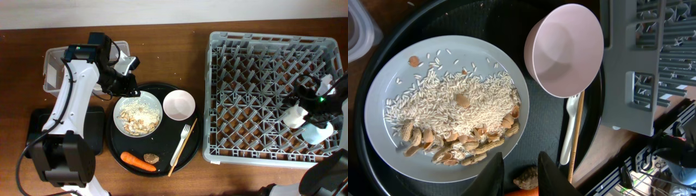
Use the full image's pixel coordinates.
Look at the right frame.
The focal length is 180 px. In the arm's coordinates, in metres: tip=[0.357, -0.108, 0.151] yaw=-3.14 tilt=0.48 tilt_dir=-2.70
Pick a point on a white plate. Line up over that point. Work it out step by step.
White plate: pixel (380, 109)
Where the gripper would land: (472, 98)
Error right in the image: about -0.095 m
Error up in the image: about -0.002 m
Image right, in the arm's axes = (cos(yaw), sin(yaw)) = (cos(-3.14), sin(-3.14)) = (-1.000, -0.002)
Image up, in the arm's axes = (-sin(yaw), cos(yaw)) = (0.002, -1.000)
Move = error right * image right + error up * image up = -0.095 * (-1.000, -0.002) + (-0.002) * (0.002, -1.000) = (0.095, 0.002) m
Goal = tip + move = (0.357, -0.108) + (0.095, 0.002) = (0.452, -0.106) m
Length of the move = sqrt(0.095^2 + 0.002^2) = 0.095 m
Already lined up (within 0.02 m)? 0.095 >= 0.02, so no
